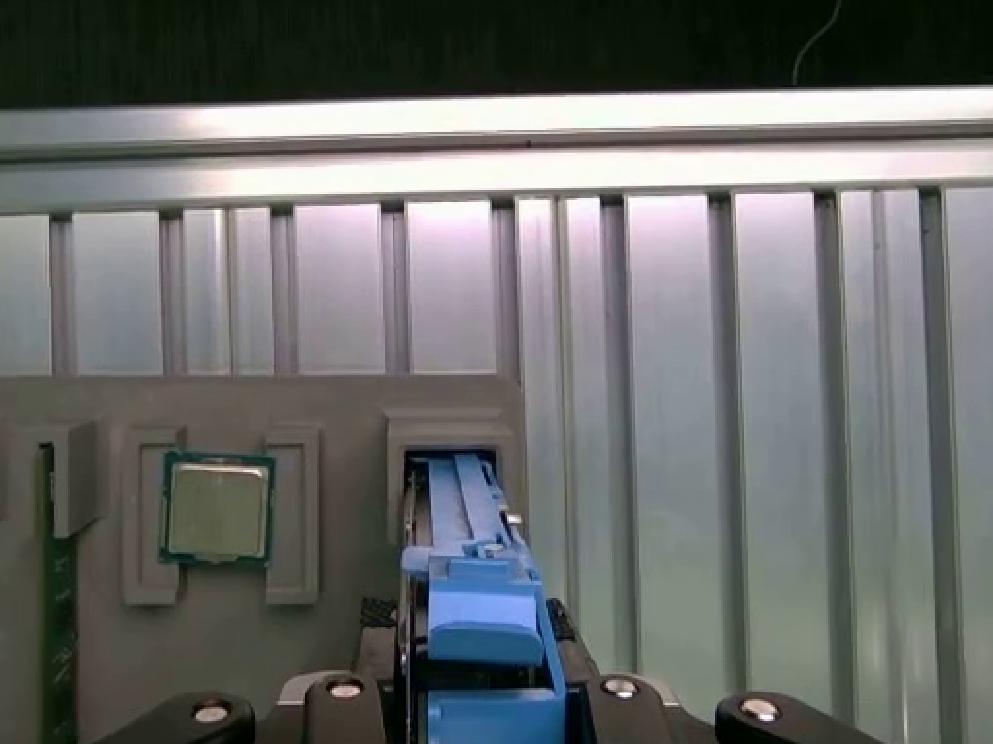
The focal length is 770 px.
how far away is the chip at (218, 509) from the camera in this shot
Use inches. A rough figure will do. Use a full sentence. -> In this image, the depth of the chip at (218, 509) is roughly 10 inches.
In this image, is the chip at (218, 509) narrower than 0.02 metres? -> No.
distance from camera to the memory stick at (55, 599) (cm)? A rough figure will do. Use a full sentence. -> The distance from the camera to the memory stick at (55, 599) is 25 centimetres.
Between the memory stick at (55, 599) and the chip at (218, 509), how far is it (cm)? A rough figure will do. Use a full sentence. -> The estimated distance from the memory stick at (55, 599) to the chip at (218, 509) is 6 centimetres.
